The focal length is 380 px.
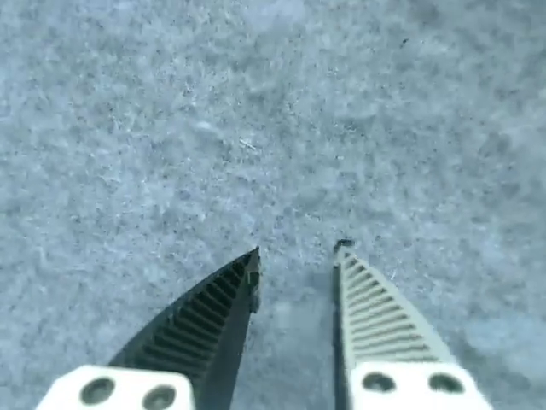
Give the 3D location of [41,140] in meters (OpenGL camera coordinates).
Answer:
(-0.086, 0.024, -0.143)

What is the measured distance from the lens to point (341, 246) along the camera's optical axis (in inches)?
5.15

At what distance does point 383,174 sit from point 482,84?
0.044 meters

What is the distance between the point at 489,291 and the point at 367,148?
6.1cm

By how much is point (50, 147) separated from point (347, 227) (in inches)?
4.40

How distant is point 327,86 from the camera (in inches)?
5.29

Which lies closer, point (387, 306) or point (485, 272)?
point (387, 306)

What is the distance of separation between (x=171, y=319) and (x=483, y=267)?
0.099 m

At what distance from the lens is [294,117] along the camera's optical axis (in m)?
0.135

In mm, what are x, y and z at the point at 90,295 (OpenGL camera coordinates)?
(-65, -32, -138)

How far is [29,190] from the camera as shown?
142 millimetres

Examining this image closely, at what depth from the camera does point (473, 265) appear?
0.127m

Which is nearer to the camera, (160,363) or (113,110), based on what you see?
(160,363)

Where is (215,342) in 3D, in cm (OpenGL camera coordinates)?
(-1.4, -3.3, -9.4)

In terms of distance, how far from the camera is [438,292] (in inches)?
5.02

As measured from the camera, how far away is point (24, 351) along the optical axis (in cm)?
13.9

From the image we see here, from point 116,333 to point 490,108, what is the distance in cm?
15.0

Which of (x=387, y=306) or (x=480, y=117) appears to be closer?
(x=387, y=306)

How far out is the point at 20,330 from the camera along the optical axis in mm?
139

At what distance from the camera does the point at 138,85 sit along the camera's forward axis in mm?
141

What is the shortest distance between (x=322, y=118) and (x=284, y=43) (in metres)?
0.030
